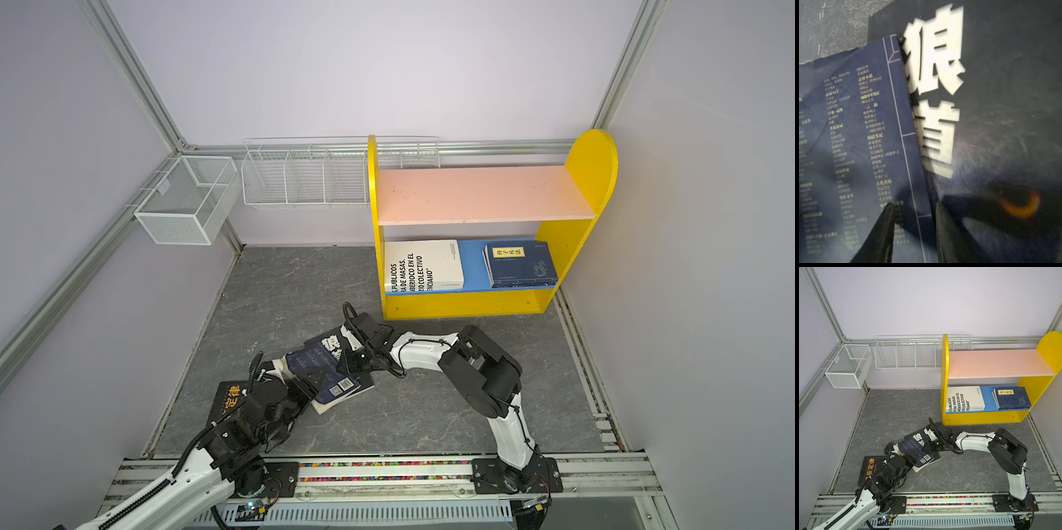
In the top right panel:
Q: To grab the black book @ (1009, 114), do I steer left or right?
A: right
